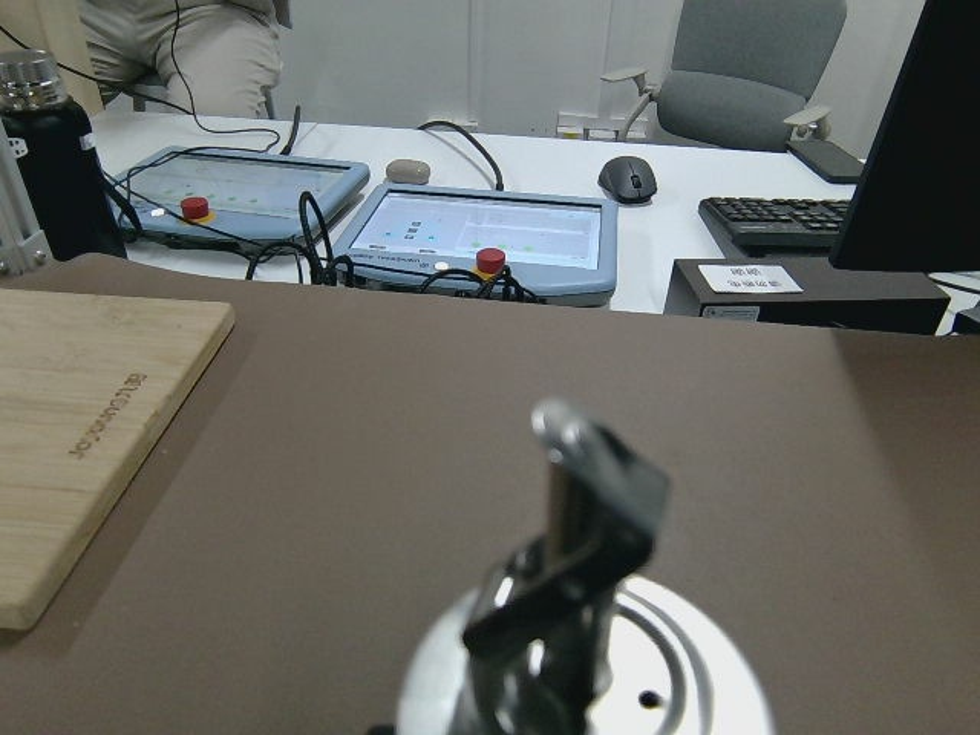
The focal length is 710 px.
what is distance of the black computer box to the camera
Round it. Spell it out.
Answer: twenty-four inches
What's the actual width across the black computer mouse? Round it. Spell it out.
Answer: three inches
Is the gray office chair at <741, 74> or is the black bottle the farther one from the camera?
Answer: the gray office chair
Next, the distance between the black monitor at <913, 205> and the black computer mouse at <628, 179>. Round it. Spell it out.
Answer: nineteen inches
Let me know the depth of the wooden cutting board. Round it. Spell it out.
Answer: sixteen inches
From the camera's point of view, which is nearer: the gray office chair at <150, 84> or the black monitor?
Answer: the black monitor
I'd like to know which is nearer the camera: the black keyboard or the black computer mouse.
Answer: the black keyboard
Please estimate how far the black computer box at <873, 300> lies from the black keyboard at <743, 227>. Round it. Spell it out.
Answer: nine inches
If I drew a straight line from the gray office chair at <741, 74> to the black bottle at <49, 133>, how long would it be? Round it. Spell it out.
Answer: seventy-one inches
